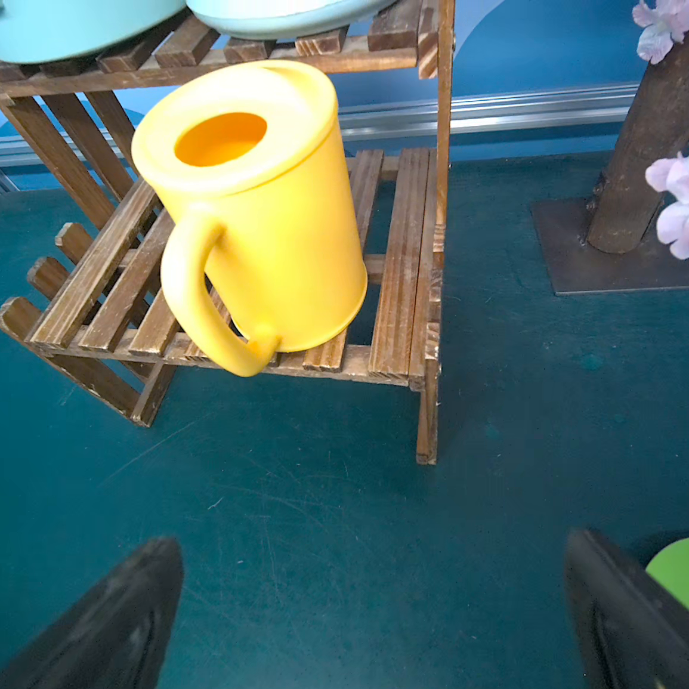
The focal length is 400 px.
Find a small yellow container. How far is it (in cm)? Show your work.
Position in the image: (290, 279)
Edge pixels: (170, 236), (350, 196)
Apparent size = √((350 − 170)² + (236 − 196)²) = 184 px
Real size ≈ 8.8 cm
Distance = focal length × real size ÷ apparent size = 400 × 8.8 ÷ 184 = 19.1 cm
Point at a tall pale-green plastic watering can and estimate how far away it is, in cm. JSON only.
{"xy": [28, 31], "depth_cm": 21.8}
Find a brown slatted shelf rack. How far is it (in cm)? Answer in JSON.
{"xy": [108, 319], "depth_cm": 29.3}
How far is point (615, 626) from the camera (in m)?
0.079
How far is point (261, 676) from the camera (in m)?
0.290
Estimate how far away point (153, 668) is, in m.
0.087
